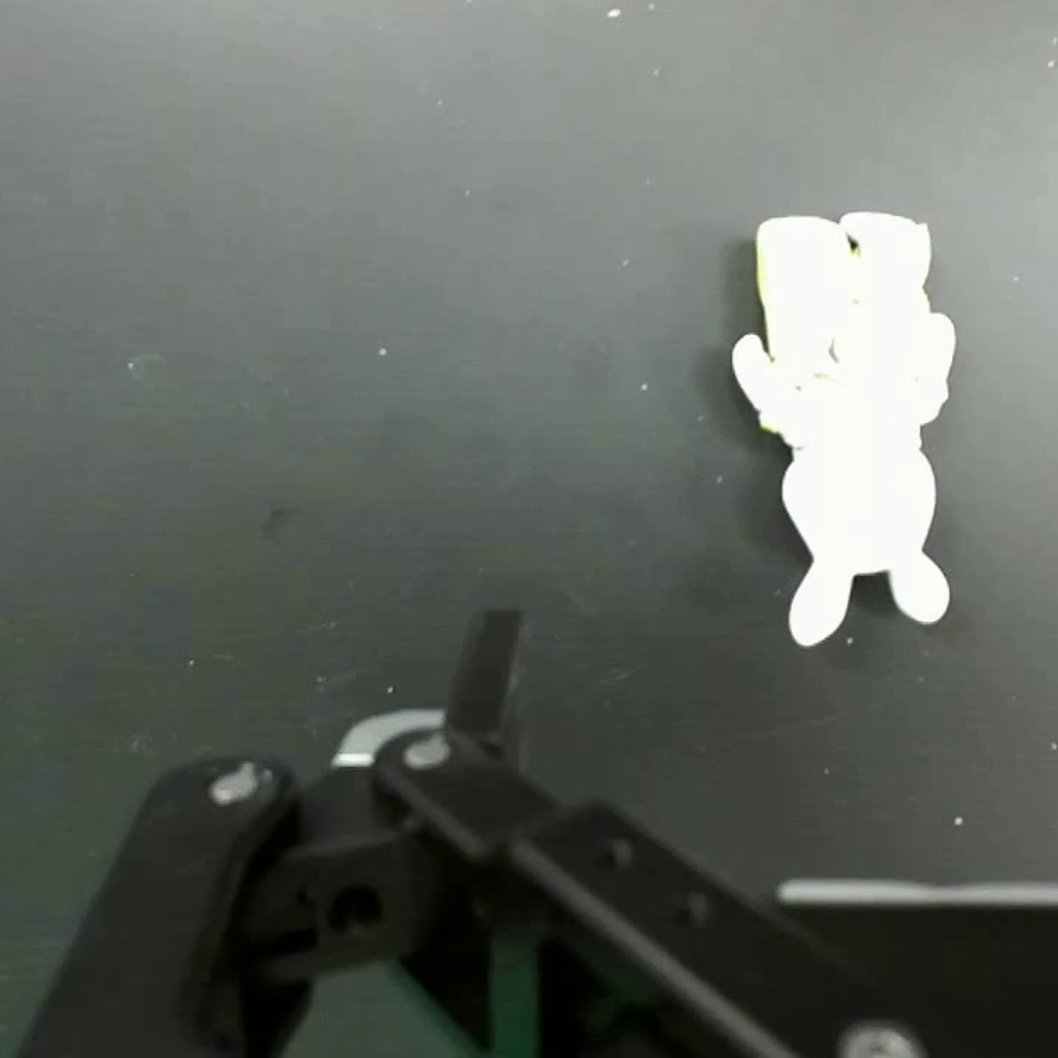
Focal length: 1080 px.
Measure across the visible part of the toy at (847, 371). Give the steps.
Actual size ≈ 9.6 cm
Edges: (818, 218), (893, 602)
Size in pixels = √((893 - 818)² + (602 - 218)²) = 391 px
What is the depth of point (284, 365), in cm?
27.2
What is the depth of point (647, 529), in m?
0.273
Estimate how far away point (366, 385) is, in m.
0.271
